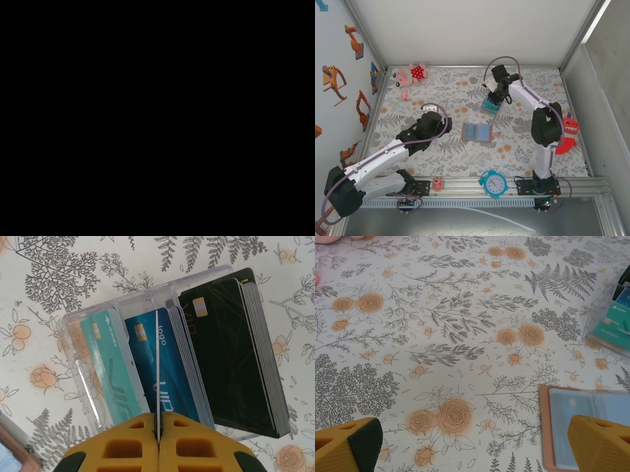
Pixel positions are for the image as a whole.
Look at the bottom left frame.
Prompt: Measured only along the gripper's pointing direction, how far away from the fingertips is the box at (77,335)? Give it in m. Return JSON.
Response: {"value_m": 0.097}

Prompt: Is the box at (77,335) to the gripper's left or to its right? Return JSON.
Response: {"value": "left"}

